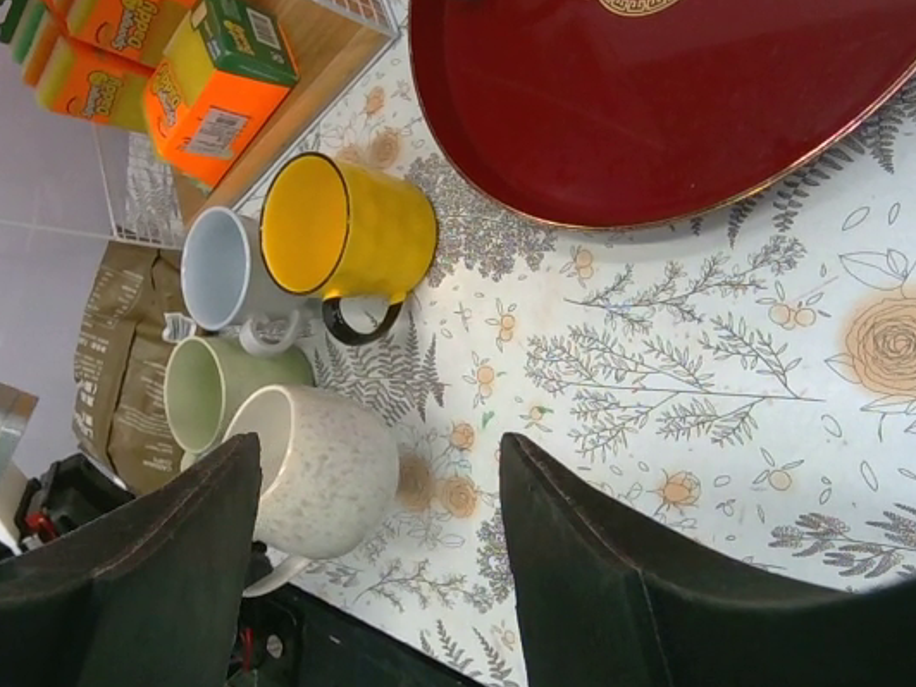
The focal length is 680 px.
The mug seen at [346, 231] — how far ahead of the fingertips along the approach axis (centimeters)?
22.7 cm ahead.
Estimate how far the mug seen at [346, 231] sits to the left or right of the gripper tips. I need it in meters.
Estimate: 0.021 m left.
